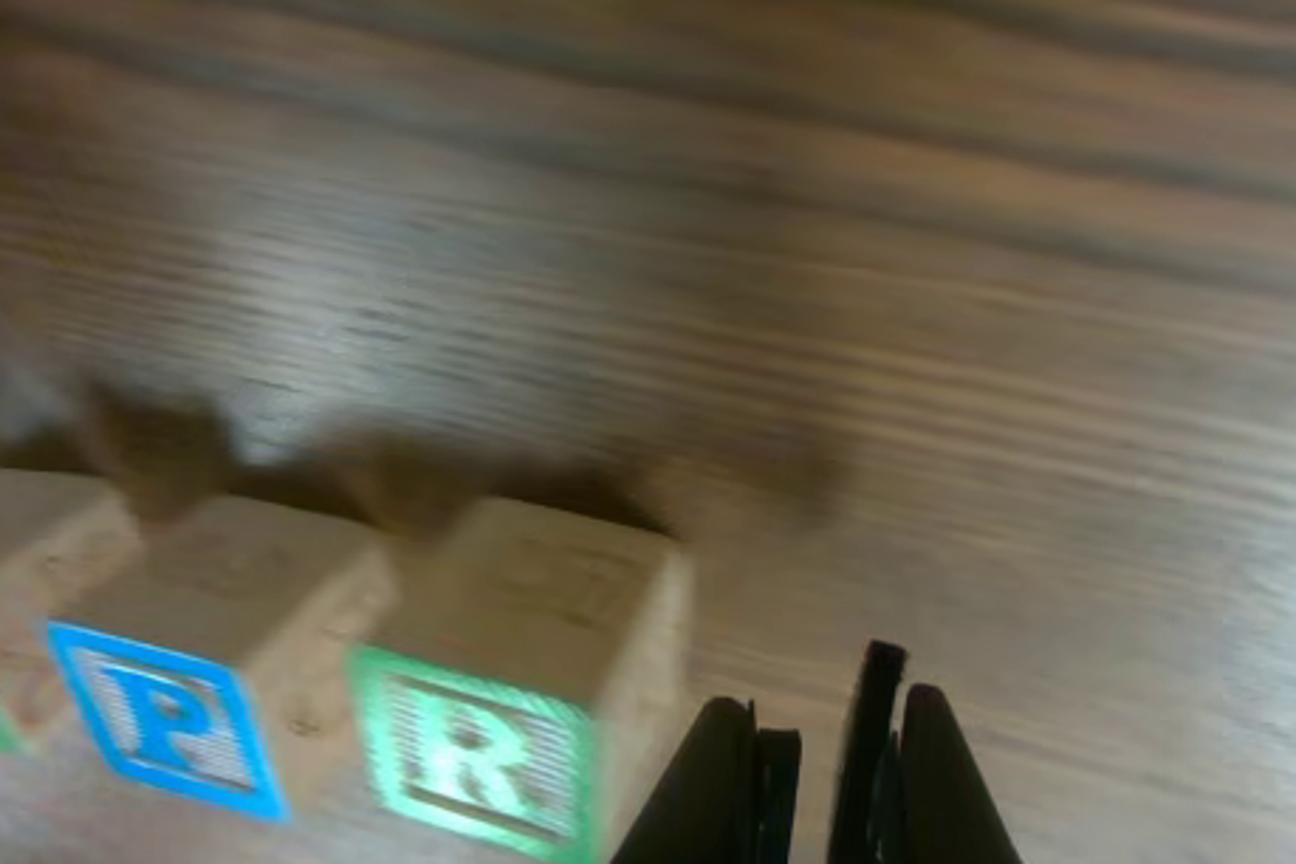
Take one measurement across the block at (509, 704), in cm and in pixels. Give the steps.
Actual size ≈ 4.1 cm
Opposite edges: (469, 833), (569, 515)
Size in the image = √((569 - 469)² + (833 - 515)²) = 333 px
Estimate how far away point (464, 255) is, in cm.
10.9
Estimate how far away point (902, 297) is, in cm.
9.8
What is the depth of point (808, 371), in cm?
10.5
